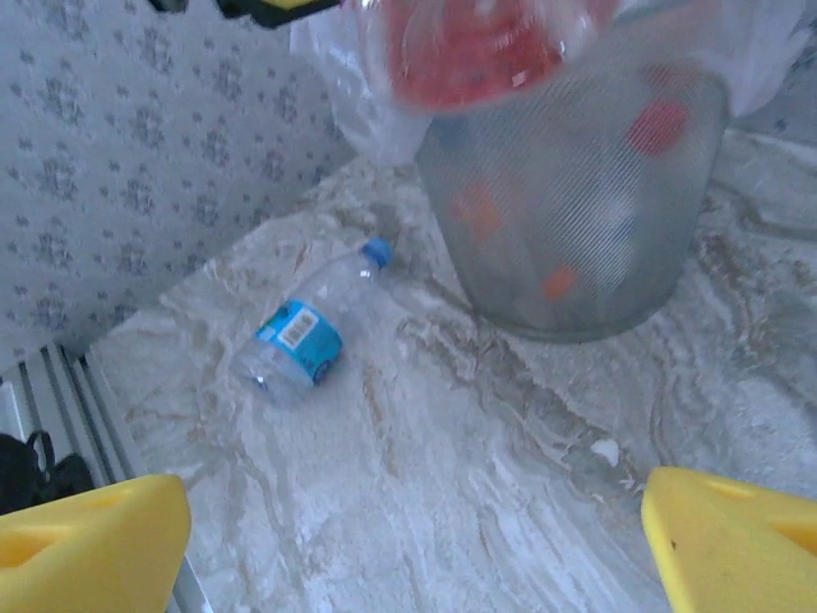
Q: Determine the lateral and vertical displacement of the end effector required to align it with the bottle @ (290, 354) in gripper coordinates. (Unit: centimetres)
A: It's 10.4 centimetres left and 15.1 centimetres down in the gripper's frame.
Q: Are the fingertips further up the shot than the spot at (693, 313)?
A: No.
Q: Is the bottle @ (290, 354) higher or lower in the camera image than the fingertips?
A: In the camera image, the bottle @ (290, 354) appears higher than the fingertips.
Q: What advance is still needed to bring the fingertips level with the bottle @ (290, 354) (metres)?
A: Looks like 0.307 metres.
